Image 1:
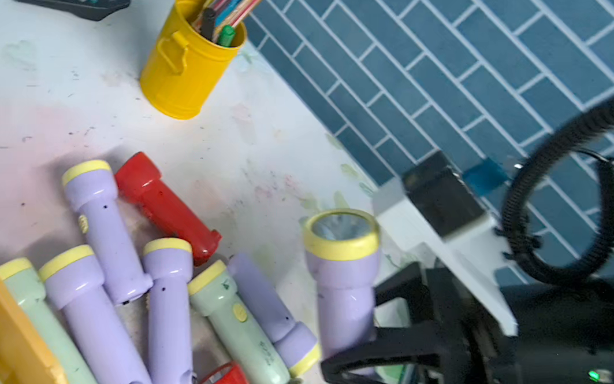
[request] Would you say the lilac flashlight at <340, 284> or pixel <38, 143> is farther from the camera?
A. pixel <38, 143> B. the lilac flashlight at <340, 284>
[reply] A.
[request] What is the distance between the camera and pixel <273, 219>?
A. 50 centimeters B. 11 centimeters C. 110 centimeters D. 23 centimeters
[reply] A.
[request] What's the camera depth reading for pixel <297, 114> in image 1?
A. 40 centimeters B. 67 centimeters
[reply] B.
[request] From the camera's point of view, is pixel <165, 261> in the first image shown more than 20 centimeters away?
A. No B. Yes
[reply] B.
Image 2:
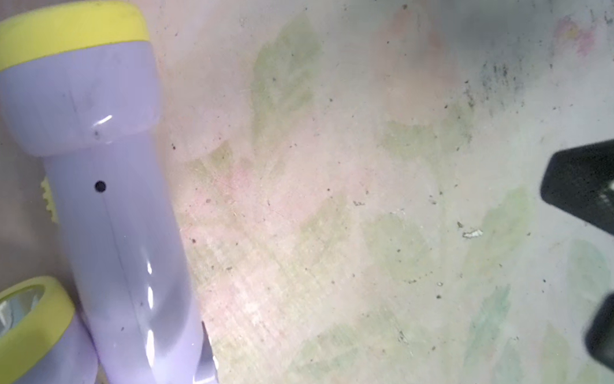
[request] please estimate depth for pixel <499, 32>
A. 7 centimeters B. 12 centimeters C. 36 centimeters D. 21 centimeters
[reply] D.
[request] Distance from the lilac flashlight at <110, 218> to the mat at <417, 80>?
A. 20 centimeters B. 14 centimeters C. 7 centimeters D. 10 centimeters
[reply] B.
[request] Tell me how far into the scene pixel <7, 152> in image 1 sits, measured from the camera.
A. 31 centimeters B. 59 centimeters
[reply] A.
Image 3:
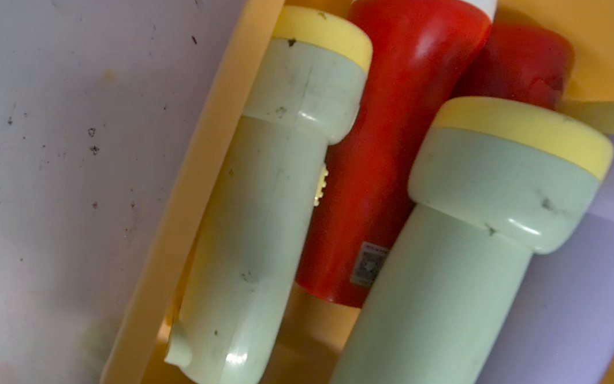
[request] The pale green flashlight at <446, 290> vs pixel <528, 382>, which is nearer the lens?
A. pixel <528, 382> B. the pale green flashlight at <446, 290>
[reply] B.
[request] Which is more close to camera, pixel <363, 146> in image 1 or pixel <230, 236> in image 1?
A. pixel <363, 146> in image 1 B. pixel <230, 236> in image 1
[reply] B.
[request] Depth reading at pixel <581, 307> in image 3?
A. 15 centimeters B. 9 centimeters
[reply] A.
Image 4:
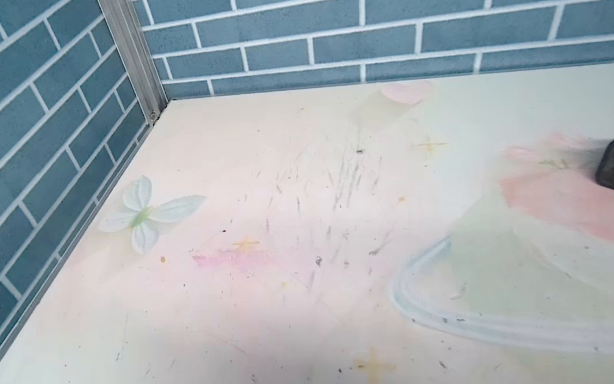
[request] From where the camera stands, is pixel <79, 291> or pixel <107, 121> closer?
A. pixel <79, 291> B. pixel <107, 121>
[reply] A.
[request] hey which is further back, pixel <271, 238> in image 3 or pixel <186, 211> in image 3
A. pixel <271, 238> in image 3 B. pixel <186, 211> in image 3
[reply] A.
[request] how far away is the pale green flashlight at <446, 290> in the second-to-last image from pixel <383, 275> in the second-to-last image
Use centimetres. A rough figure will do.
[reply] 2 centimeters
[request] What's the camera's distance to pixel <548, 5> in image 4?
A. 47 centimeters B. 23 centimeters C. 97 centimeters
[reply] A.
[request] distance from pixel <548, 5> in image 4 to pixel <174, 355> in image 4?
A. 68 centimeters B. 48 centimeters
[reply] B.
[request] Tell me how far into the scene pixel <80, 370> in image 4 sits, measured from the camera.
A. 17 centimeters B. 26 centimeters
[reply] B.
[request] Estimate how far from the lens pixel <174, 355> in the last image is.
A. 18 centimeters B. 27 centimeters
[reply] B.
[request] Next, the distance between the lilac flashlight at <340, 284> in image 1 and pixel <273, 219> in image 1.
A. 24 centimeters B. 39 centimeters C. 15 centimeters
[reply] A.
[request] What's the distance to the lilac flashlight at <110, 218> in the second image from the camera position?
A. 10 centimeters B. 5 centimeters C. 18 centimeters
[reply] A.
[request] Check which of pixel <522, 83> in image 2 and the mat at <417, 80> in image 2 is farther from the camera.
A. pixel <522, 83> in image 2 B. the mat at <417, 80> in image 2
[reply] A.
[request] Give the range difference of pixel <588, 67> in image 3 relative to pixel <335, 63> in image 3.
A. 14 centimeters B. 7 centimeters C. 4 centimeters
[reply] B.
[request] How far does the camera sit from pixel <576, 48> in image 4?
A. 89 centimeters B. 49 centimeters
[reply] B.
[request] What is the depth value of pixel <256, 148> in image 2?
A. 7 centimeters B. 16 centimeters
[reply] B.
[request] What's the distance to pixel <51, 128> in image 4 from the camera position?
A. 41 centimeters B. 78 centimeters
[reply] A.
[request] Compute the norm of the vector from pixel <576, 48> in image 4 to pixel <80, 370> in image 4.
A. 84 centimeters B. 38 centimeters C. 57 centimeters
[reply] C.
